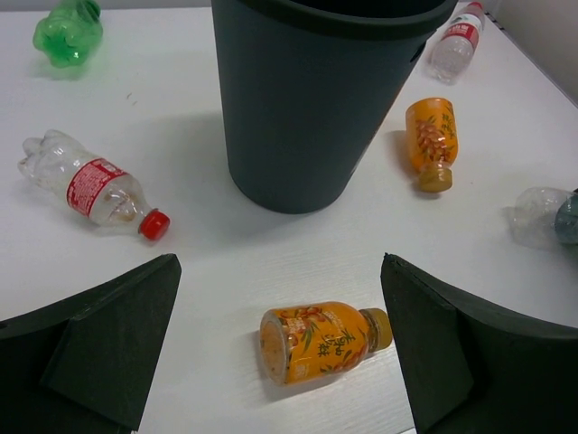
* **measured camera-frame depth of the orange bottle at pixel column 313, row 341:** 29 centimeters
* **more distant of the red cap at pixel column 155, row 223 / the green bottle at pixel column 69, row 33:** the green bottle
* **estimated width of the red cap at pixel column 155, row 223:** 2 centimeters
